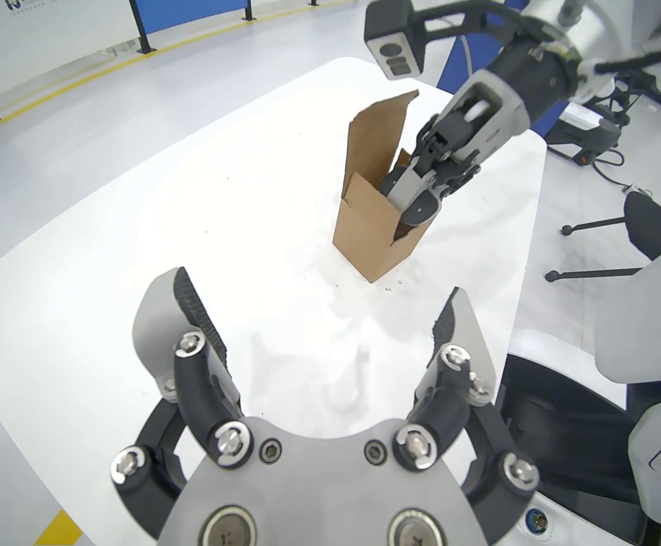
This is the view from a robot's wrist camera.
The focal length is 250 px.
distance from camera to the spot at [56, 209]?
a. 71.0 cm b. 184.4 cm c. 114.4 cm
c. 114.4 cm
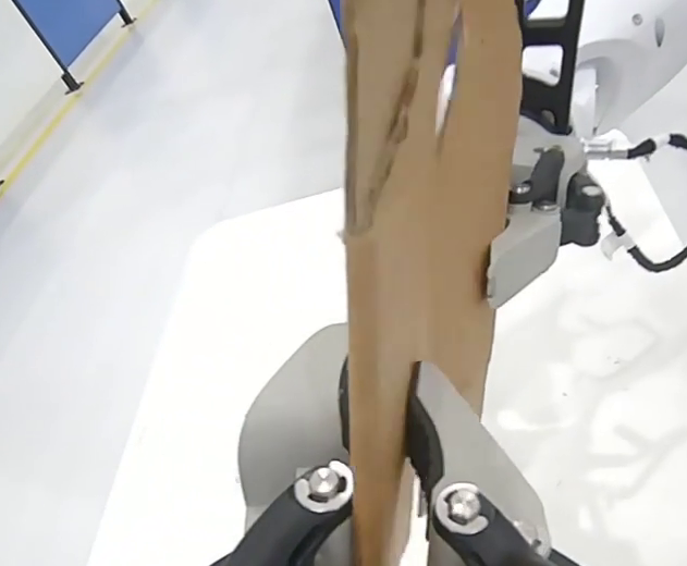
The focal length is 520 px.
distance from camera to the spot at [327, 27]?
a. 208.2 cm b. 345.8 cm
b. 345.8 cm
